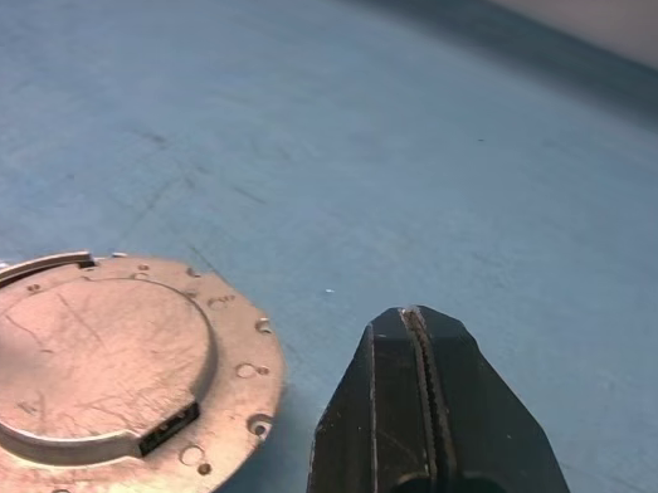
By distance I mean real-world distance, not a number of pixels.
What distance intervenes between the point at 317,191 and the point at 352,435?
21.0 centimetres

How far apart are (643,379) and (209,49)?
0.335 meters

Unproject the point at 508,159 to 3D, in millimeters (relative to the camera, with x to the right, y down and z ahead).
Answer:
(115, -56, 315)

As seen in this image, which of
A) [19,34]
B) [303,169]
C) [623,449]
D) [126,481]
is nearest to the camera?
[126,481]

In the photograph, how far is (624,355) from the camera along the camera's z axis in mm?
221

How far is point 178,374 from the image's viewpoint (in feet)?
0.419

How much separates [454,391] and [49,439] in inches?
3.73

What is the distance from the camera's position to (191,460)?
4.66 inches

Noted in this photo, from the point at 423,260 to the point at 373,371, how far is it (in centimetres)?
17.5

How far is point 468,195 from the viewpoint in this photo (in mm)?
284

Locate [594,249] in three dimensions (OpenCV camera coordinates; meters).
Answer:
(0.148, 0.002, 0.270)

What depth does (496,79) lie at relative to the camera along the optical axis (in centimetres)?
38.9

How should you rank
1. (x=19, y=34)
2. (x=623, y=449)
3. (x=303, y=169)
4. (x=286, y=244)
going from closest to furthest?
(x=623, y=449)
(x=286, y=244)
(x=303, y=169)
(x=19, y=34)

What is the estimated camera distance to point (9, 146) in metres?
0.260

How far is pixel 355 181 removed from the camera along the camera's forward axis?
10.97 inches

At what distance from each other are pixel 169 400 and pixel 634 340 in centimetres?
21.4

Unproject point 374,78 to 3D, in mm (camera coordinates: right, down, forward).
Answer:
(34, -122, 367)

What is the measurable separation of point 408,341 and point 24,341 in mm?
105

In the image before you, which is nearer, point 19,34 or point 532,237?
point 532,237

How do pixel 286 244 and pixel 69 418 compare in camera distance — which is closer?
pixel 69 418

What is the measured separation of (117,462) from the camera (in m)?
0.115

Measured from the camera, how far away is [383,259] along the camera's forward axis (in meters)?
0.240
